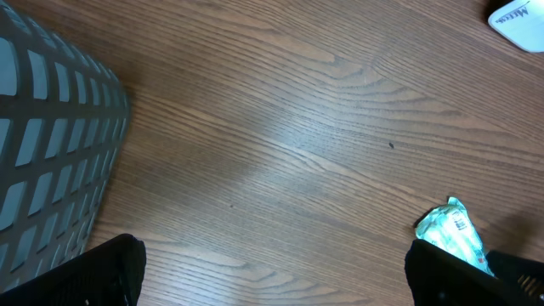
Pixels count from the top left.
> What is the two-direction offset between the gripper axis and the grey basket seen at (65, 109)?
12.4 centimetres to the left / 2.5 centimetres up
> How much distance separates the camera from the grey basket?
16.3 centimetres
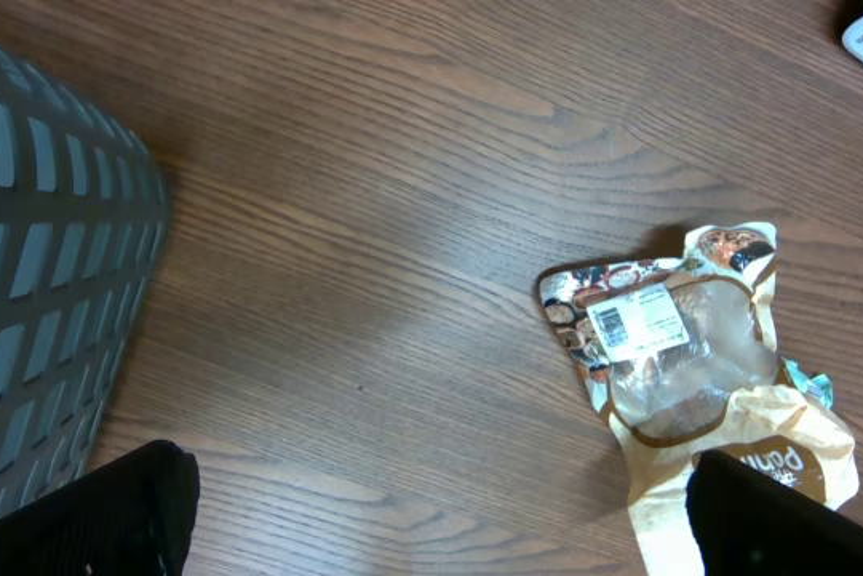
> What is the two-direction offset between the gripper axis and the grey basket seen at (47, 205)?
12.4 centimetres to the left / 2.5 centimetres up
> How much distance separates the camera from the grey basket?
16.3 centimetres
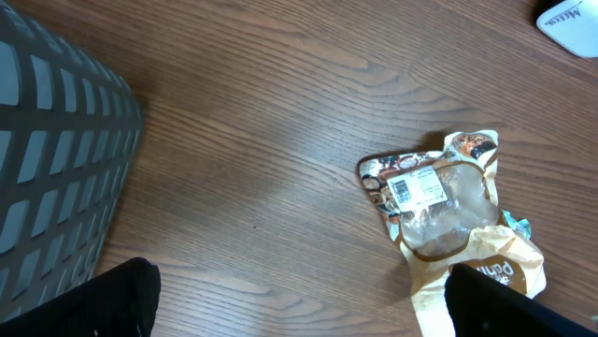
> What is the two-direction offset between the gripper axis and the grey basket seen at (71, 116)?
12.3 centimetres to the left / 2.7 centimetres up
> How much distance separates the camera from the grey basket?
16.2 centimetres
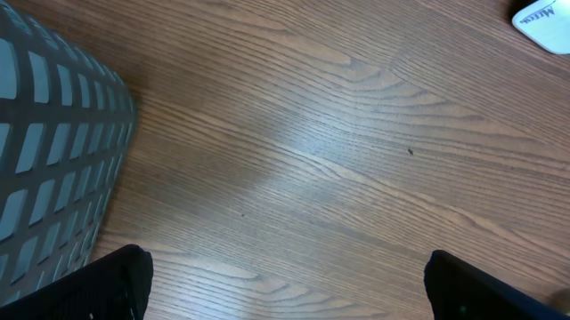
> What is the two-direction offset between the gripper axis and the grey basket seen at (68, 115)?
12.5 centimetres to the left / 2.4 centimetres up
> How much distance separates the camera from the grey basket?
16.4 centimetres
